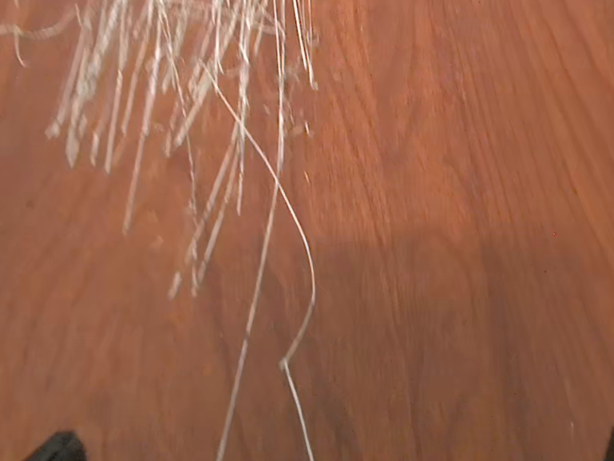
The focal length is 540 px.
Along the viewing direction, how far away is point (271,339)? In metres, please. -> 0.183 m
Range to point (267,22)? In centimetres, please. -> 23.9 cm
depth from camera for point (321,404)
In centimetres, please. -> 17.4 cm
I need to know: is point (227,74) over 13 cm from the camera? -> yes
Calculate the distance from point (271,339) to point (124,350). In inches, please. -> 1.9 in
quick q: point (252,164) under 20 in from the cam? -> yes
